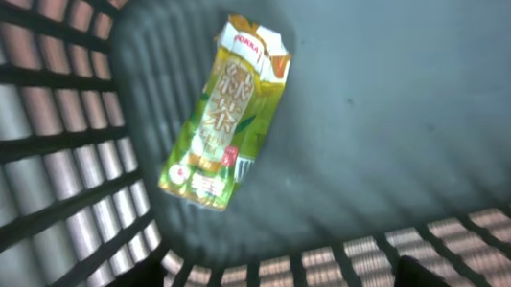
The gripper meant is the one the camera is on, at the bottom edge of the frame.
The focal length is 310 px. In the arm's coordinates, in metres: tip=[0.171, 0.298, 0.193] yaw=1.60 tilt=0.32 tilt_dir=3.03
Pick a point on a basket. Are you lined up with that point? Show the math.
Basket: pixel (65, 225)
Spot straight below the gripper: (262, 175)
Gap right in the image ≈ -0.104 m
Gap up in the image ≈ -0.009 m
Image right, in the arm's axes = (cos(yaw), sin(yaw)) = (cos(1.60), sin(1.60)) = (-0.029, 1.000)
Image up, in the arm's axes = (-sin(yaw), cos(yaw)) = (-1.000, -0.029)
Move = gap right × image right + gap up × image up = -0.104 × (-0.029, 1.000) + (-0.009) × (-1.000, -0.029) = (0.012, -0.104) m
New position = tip + move = (0.171, 0.298) + (0.012, -0.104) = (0.183, 0.194) m
Distance to move = √(0.012² + (-0.104)²) = 0.105 m
Lined up (within 0.02 m)? 0.105 ≥ 0.02, so no
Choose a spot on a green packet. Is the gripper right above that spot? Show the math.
Green packet: pixel (215, 152)
Spot straight below the gripper: (262, 175)
Gap right in the image ≈ -0.034 m
Gap up in the image ≈ 0.024 m
Image right, in the arm's axes = (cos(yaw), sin(yaw)) = (cos(1.60), sin(1.60)) = (-0.029, 1.000)
Image up, in the arm's axes = (-sin(yaw), cos(yaw)) = (-1.000, -0.029)
Move = gap right × image right + gap up × image up = -0.034 × (-0.029, 1.000) + 0.024 × (-1.000, -0.029) = (-0.023, -0.035) m
New position = tip + move = (0.171, 0.298) + (-0.023, -0.035) = (0.148, 0.263) m
Distance to move = √((-0.023)² + (-0.035)²) = 0.042 m
Lined up (within 0.02 m)? 0.042 ≥ 0.02, so no
